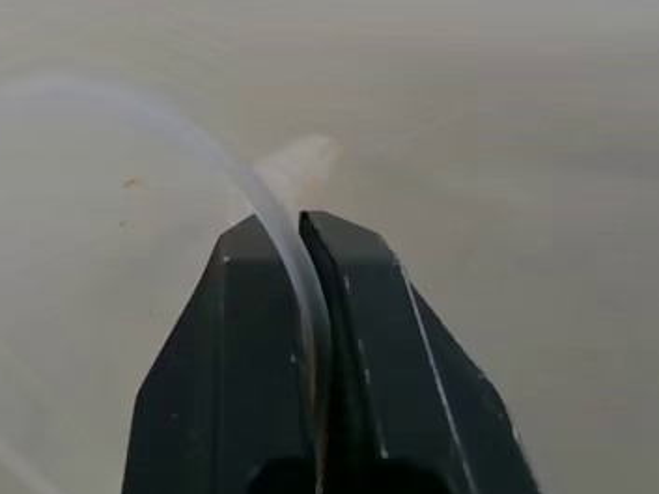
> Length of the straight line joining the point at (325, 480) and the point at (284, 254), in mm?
22 mm
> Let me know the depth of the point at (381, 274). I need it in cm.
7.4 cm
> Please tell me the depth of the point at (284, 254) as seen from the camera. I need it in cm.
7.7 cm
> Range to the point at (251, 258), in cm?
7.4 cm
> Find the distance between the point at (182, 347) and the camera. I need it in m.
0.067 m
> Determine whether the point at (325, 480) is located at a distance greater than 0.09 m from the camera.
No
